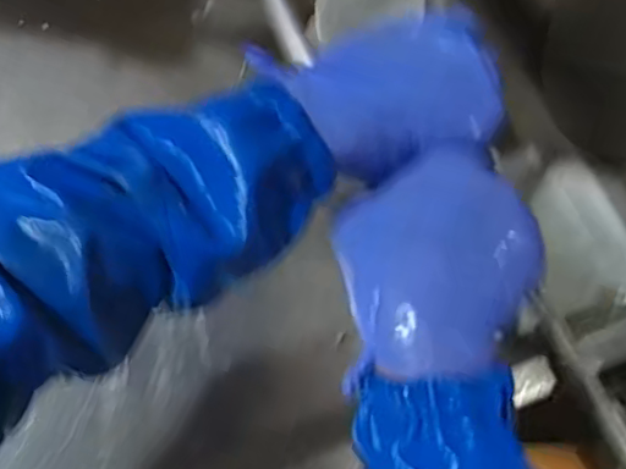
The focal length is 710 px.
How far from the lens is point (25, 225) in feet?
0.840

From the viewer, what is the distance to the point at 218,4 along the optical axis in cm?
69.4

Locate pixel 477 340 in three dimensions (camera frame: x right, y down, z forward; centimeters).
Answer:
(6.0, 4.2, 30.4)

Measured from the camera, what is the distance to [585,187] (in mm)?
716

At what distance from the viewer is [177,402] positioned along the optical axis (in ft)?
1.878

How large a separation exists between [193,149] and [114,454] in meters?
0.344

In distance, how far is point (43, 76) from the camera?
61.6 cm

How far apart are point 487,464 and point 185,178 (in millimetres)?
158

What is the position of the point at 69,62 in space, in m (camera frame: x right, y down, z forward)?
(-0.228, -0.160, 0.625)

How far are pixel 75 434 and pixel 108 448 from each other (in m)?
0.029

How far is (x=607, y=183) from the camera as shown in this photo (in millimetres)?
718

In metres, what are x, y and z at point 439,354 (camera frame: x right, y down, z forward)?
(0.046, 0.048, 0.302)

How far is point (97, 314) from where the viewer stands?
0.270 metres

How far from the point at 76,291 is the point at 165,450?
1.118ft

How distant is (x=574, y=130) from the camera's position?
73.2cm

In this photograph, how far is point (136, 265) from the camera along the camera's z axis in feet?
0.917

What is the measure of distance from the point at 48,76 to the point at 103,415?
31.1cm
